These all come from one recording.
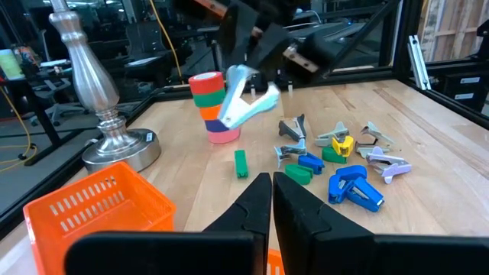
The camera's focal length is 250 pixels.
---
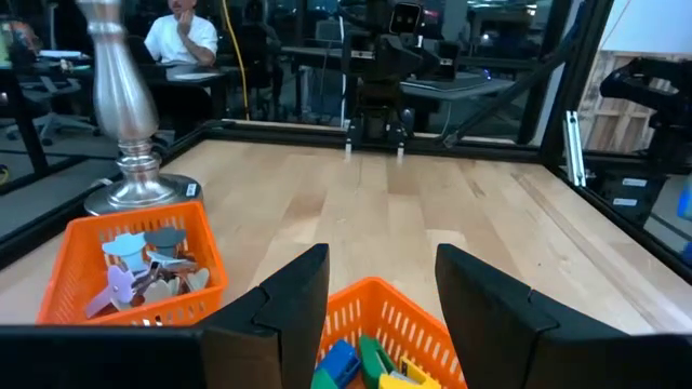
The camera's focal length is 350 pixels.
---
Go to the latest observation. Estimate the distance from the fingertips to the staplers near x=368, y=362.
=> The staplers near x=368, y=362 are located 16.2 cm from the end effector's fingertips.
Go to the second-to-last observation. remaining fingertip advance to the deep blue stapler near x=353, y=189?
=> The forward distance from the fingertips along the tool axis to the deep blue stapler near x=353, y=189 is 16.1 cm.
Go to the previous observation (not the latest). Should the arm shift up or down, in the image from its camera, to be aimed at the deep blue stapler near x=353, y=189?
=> To line up on the deep blue stapler near x=353, y=189, the camera view shows the gripper should go down.
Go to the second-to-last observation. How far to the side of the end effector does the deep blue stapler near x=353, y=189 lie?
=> Taken left-right from the claw, the deep blue stapler near x=353, y=189 is located 11.7 cm to the right.
